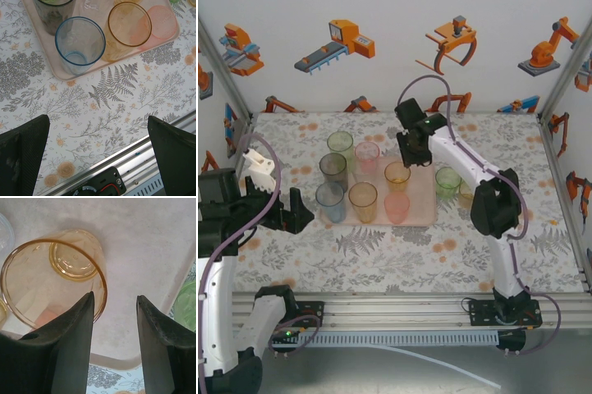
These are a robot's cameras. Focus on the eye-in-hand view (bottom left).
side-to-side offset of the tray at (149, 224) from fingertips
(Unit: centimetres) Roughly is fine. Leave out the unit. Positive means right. 4
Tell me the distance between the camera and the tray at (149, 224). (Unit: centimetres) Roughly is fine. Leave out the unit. 23
